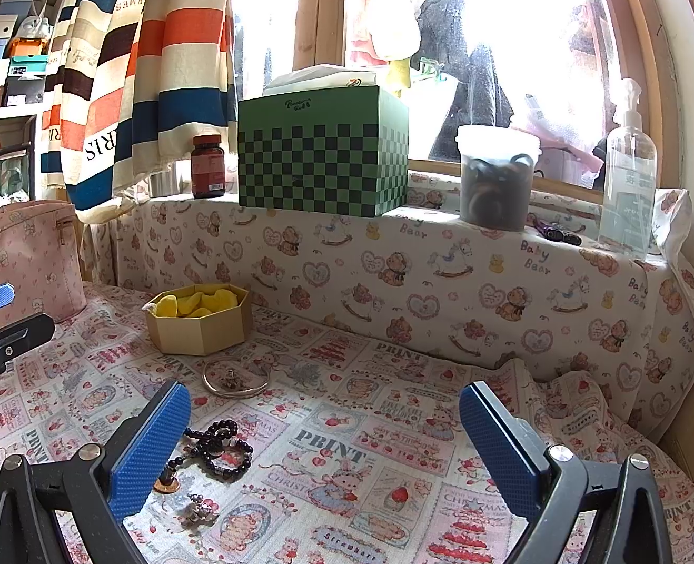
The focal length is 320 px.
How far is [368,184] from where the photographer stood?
30.4cm

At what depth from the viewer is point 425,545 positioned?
0.444 ft

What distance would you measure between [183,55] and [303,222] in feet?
1.082

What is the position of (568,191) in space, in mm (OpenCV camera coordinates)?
(318, -130, 369)

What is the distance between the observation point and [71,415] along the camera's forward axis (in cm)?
18.1

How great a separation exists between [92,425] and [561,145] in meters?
0.662

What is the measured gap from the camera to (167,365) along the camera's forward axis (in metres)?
0.273

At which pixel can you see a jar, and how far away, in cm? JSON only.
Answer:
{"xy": [496, 177], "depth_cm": 29.1}

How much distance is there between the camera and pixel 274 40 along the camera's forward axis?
3.519 feet

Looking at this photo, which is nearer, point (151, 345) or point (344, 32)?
point (151, 345)

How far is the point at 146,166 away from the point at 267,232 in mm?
234

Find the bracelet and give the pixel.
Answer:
[220,448]

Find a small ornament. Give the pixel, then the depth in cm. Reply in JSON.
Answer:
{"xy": [200, 511], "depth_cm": 14.2}

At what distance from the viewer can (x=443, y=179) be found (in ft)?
1.330

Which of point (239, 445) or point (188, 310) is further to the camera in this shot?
point (188, 310)

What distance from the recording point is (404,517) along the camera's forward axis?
15.5 centimetres

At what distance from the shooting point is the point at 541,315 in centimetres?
29.2

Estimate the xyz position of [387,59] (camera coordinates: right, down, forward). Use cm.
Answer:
(10.5, -53.5, 64.1)

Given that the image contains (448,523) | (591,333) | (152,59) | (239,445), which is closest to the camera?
(448,523)

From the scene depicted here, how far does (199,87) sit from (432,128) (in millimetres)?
575

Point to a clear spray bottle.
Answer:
(629, 171)
